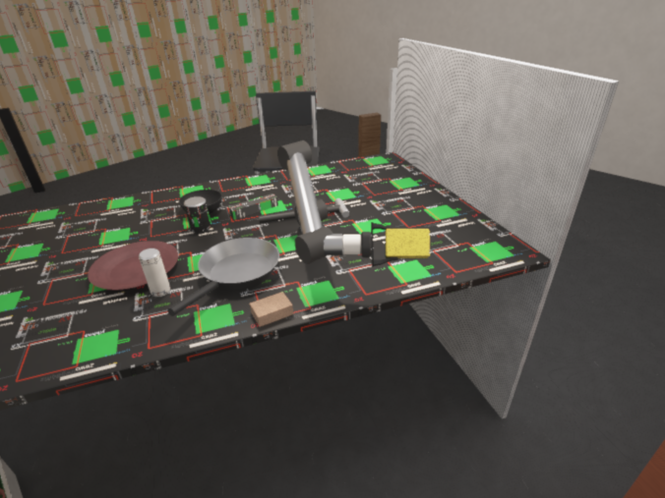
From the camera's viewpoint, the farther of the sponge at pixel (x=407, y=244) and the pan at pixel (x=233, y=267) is the pan.
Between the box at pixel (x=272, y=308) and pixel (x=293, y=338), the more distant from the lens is pixel (x=293, y=338).
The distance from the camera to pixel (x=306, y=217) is 1097 mm.
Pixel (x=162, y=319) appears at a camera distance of 1074 mm.
